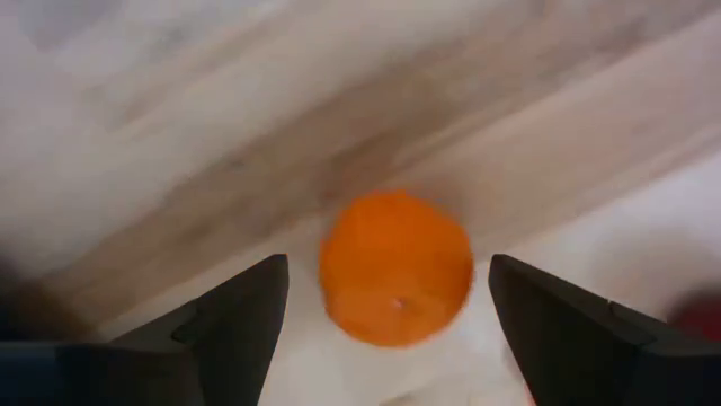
Where do I need to move, side to side and up and down, to be pointing at the small orange fruit? Answer in a sentence. That's 0.002 m left and 0.010 m up.
What distance is the small orange fruit from the camera at? Tell me briefly. 0.090 m.
